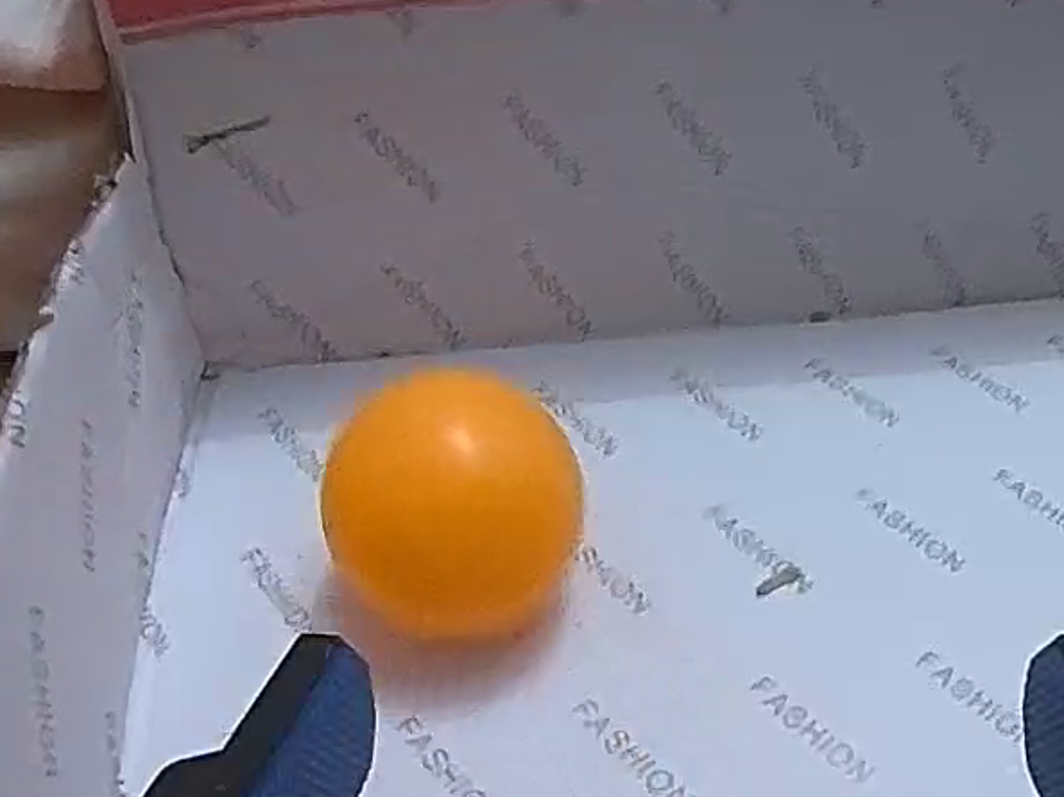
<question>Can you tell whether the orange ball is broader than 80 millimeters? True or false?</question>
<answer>False.</answer>
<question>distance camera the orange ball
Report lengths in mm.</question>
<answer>146 millimeters.</answer>
